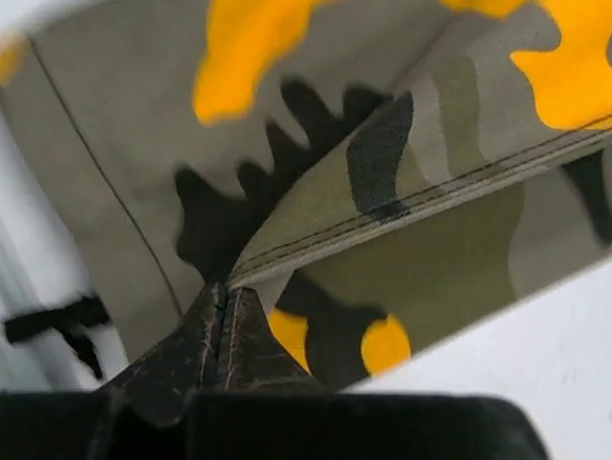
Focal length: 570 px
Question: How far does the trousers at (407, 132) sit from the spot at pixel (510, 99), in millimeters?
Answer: My estimate is 45mm.

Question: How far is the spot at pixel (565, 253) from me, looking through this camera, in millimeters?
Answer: I'd say 264mm.

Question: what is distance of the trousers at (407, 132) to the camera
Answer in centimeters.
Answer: Approximately 21.0cm.

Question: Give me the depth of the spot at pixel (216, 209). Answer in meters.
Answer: It's 0.208m away.

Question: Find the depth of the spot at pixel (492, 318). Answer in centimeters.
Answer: That's 25.4cm.

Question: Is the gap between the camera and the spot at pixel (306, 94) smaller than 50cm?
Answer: yes

